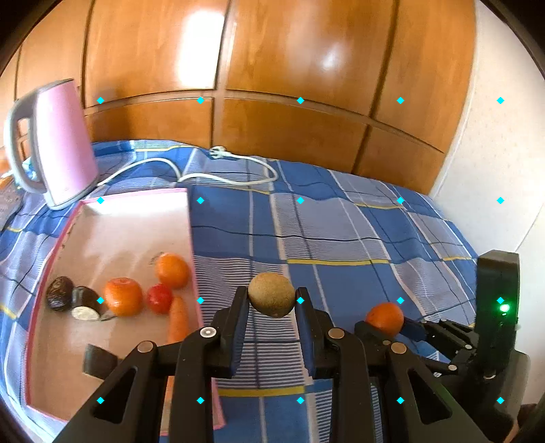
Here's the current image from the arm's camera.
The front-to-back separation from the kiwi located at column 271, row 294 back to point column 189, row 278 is 8.6cm.
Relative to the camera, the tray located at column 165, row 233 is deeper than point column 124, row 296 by 10.2cm.
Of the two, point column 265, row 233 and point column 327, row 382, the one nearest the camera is point column 327, row 382.
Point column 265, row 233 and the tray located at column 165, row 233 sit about 13.8cm from each other.
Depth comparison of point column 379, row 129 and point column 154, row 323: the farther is point column 379, row 129.
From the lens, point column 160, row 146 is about 41.5cm away.
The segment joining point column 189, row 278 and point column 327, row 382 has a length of 16.4cm.
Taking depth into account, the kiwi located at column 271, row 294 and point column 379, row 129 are 56.0cm apart.
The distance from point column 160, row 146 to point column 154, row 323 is 42.0cm.
